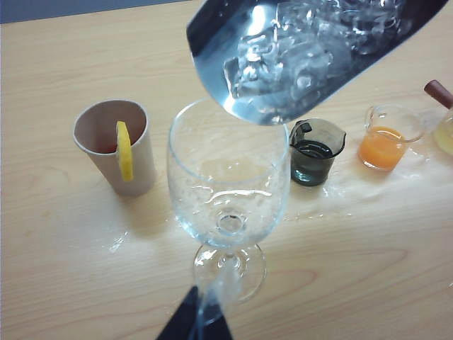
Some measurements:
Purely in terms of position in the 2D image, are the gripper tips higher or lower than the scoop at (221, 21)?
lower
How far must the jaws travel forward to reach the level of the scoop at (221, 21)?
~122 mm
